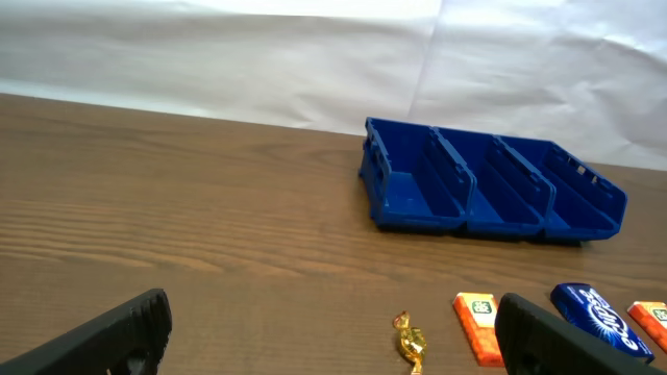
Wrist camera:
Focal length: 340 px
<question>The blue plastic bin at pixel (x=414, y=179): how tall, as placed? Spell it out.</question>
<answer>seventy-six millimetres</answer>
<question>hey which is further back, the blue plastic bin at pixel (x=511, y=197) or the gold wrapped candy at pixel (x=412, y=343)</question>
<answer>the blue plastic bin</answer>
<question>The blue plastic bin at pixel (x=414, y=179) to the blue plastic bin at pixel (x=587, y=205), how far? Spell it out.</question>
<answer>two hundred twenty millimetres</answer>
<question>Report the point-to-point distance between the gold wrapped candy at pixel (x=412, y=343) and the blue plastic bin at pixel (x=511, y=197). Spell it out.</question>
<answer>two hundred sixty-five millimetres</answer>
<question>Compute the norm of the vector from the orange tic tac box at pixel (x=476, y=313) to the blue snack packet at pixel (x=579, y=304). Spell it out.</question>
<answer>one hundred two millimetres</answer>
